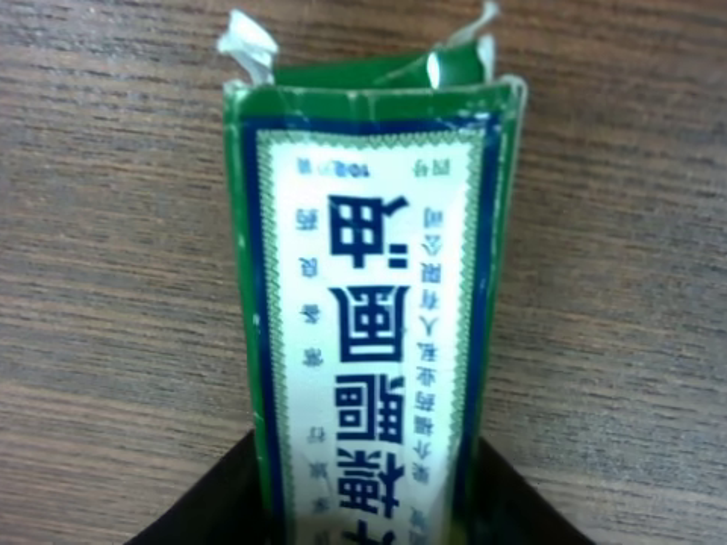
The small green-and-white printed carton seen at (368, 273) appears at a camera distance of 0.059 metres.
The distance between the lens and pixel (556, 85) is 0.073 metres.
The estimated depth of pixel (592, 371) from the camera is 0.089 metres.
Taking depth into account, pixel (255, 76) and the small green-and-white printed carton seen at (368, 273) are 0.040 metres apart.
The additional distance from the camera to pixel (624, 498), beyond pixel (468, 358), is 0.034 metres.
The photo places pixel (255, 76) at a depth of 0.076 metres.
